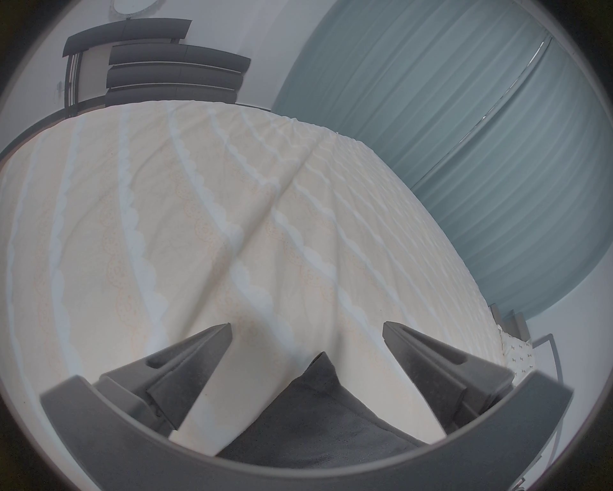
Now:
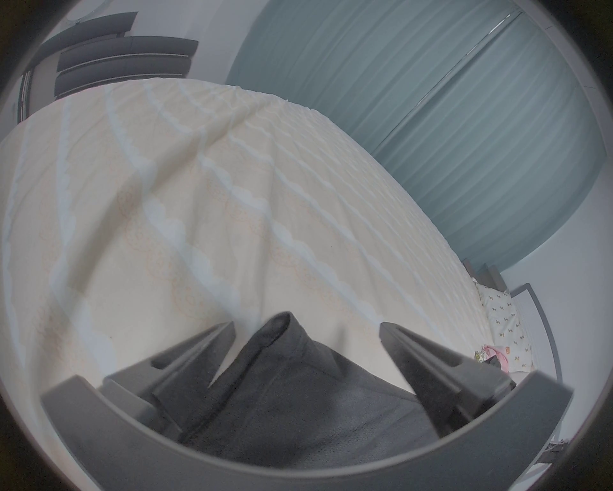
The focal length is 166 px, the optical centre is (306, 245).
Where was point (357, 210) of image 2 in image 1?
[401, 266]
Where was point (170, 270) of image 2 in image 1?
[259, 337]
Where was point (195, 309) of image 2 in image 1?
[280, 372]
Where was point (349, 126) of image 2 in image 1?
[391, 159]
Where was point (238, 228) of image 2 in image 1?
[312, 295]
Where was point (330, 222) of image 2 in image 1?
[381, 283]
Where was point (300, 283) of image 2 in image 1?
[356, 346]
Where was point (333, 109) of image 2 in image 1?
[376, 141]
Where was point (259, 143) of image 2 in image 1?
[321, 193]
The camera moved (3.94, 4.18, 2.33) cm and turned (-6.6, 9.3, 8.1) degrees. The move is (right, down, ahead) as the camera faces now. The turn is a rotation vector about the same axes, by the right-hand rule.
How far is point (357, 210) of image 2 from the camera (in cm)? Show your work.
Match in image 1: (401, 266)
Lens distortion: too large to triangulate
Depth ≈ 26.7 cm
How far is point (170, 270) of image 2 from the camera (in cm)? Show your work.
Match in image 1: (259, 337)
Lens distortion: too large to triangulate
Depth ≈ 8.0 cm
